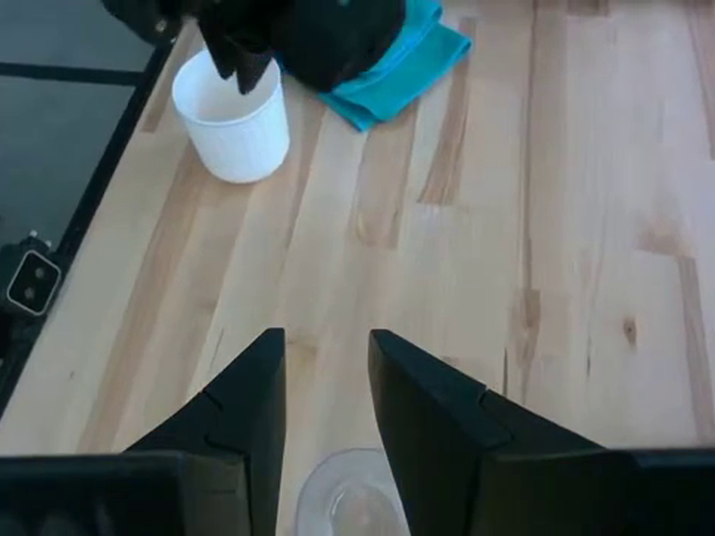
Tell me the sideways offset of the teal cloth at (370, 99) relative to the end effector.
Options: left by 0.061 metres | right by 0.061 metres
right by 0.061 metres
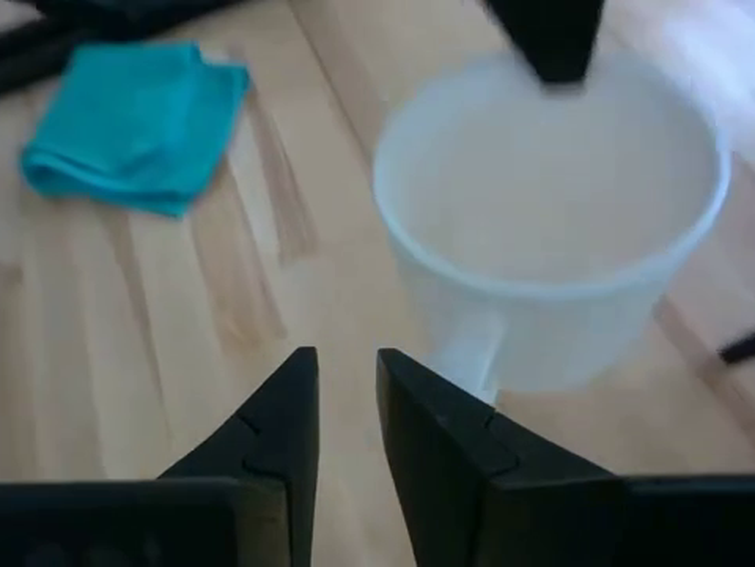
Tell me the sideways offset of the teal cloth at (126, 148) relative to the end effector.
Options: left by 0.160 metres | right by 0.160 metres
left by 0.160 metres
